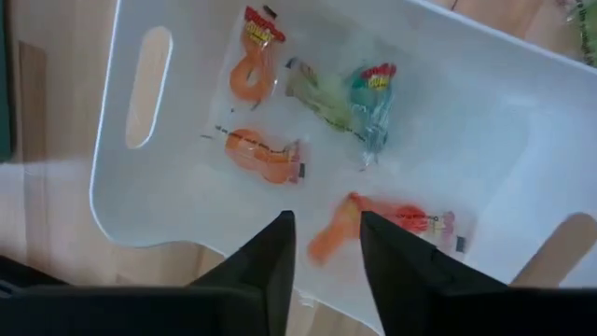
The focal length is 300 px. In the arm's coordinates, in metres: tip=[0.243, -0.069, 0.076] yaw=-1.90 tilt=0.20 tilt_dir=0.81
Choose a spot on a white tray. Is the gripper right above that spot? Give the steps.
White tray: at (522, 131)
Going straight down, the gripper lands at: (341, 167)
Error right in the picture: about 0.097 m
Error up in the picture: about 0.025 m
Picture right, in the arm's axes = (cos(yaw), sin(yaw)) = (cos(-1.90), sin(-1.90)) = (-0.323, -0.946)
Picture up, in the arm's axes = (-sin(yaw), cos(yaw)) = (0.946, -0.323)
Move = error right * picture right + error up * picture up = 0.097 * (-0.323, -0.946) + 0.025 * (0.946, -0.323) = (-0.008, -0.100) m
Goal = tip + move = (0.243, -0.069) + (-0.008, -0.100) = (0.235, -0.169) m
Length of the move = sqrt((-0.008)^2 + (-0.100)^2) = 0.100 m
Lined up (within 0.02 m)? 0.100 >= 0.02, so no
